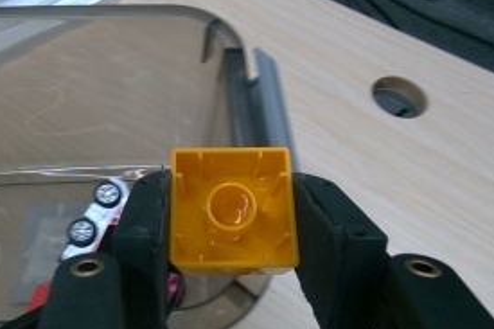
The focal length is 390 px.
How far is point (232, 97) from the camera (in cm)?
17.5
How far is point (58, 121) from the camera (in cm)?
26.8
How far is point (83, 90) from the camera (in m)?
0.245
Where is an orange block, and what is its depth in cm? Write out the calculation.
Pixel: (232, 234)
Edge pixels: (233, 148), (233, 274)
Apparent size = 274 - 148 = 126 px
True size ≈ 3.3 cm
Distance = focal length * true size / apparent size = 390 * 3.3 / 126 = 10.2 cm
